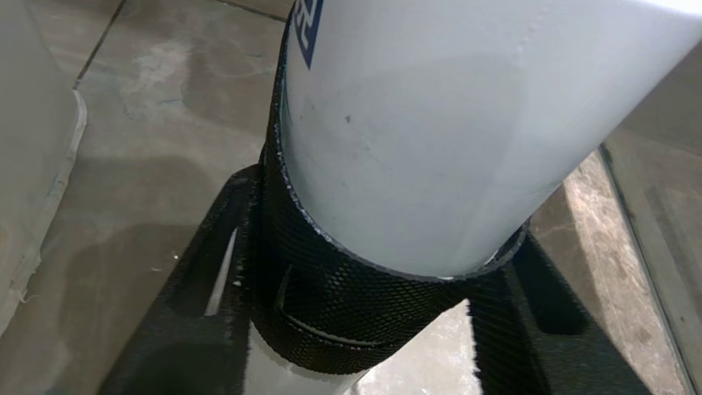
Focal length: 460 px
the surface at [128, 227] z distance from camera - 26.3 cm
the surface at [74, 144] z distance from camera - 27.6 cm
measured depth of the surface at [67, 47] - 32.1 cm
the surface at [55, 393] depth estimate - 20.2 cm
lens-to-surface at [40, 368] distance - 20.5 cm
